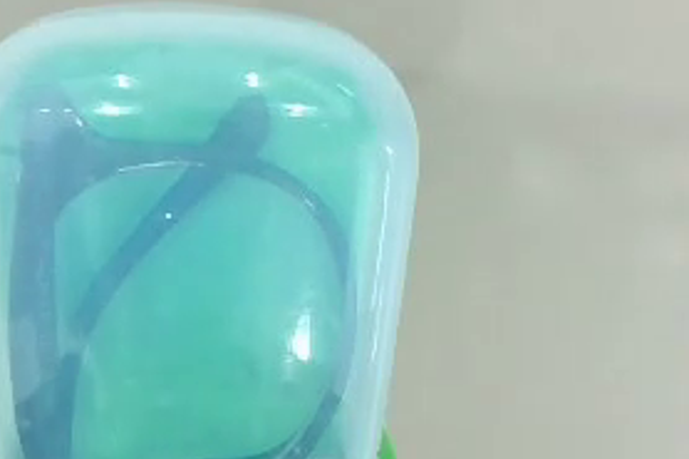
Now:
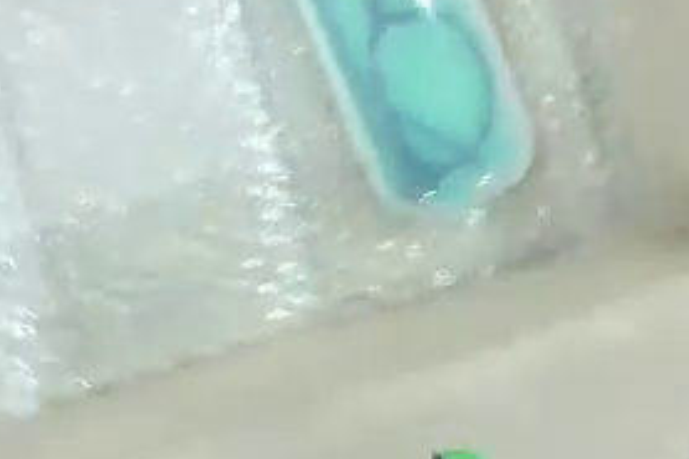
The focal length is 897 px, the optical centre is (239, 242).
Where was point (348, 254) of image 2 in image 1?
out of view
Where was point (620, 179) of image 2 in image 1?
out of view
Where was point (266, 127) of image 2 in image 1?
out of view
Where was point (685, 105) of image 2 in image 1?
out of view
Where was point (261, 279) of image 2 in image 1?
out of view
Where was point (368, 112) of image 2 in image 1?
out of view
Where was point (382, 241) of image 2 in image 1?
out of view
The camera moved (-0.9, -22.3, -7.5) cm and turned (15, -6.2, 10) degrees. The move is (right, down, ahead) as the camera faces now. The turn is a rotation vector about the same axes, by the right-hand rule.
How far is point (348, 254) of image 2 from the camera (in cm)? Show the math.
Match in image 1: out of view, so can't triangulate
Depth ≈ 32.7 cm
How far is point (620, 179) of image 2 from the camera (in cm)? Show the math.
Match in image 1: out of view, so can't triangulate
Depth ≈ 31.6 cm
